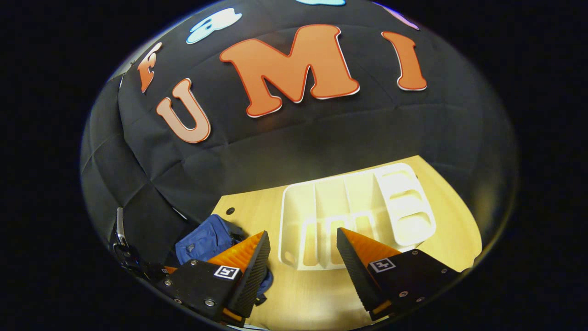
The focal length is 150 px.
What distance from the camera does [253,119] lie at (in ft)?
1.39

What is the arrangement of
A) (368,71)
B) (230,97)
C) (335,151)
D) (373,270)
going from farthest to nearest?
1. (335,151)
2. (230,97)
3. (368,71)
4. (373,270)

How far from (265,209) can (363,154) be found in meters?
0.47

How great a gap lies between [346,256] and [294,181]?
535 mm

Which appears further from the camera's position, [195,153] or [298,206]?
[195,153]

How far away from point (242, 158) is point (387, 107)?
0.55 metres

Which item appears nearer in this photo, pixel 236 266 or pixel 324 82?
pixel 236 266

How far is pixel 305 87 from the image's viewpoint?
34.2cm

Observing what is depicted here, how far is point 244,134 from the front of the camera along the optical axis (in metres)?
0.46

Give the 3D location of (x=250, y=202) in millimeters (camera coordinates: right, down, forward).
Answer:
(-206, 178, 654)

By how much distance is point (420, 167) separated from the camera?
476mm

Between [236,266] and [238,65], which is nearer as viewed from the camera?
[236,266]

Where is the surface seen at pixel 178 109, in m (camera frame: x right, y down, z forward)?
(-0.424, -0.246, 0.372)

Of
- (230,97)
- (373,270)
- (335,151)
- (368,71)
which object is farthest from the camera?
(335,151)

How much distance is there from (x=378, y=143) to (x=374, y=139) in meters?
0.03

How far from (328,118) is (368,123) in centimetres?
13.8

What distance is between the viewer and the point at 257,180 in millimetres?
634

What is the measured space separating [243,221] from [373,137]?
632 mm

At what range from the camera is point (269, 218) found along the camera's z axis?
54.9 centimetres

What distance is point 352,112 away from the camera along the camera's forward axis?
39.3 centimetres

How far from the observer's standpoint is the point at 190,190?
2.061 feet

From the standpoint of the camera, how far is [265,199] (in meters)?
0.65

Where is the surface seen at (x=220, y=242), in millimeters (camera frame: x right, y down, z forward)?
(-229, 260, 362)
